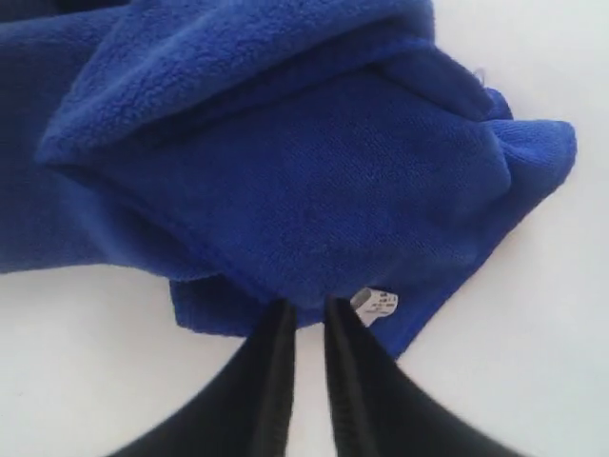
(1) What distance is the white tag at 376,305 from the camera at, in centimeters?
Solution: 20.0 cm
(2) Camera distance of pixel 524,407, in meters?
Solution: 0.071 m
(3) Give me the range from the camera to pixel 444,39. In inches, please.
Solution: 8.8 in
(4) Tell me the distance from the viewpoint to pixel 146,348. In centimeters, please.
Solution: 18.8 cm
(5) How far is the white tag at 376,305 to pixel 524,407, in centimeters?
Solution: 12.9 cm
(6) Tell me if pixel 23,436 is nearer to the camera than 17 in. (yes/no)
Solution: yes
